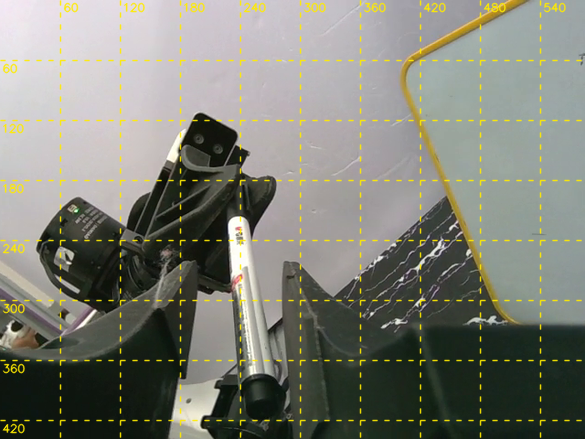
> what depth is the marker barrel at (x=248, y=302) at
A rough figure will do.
132 mm
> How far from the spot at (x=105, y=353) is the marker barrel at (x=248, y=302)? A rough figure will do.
74 mm
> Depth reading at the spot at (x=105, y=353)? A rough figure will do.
60 mm
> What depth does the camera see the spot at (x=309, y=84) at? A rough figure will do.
649 mm
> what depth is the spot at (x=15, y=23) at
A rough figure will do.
551 mm
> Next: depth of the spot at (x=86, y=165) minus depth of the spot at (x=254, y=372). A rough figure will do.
511 mm
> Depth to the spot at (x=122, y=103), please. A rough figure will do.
609 mm
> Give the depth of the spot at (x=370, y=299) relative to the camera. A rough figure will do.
628 mm
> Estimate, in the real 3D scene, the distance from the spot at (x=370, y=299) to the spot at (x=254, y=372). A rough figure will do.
537 mm
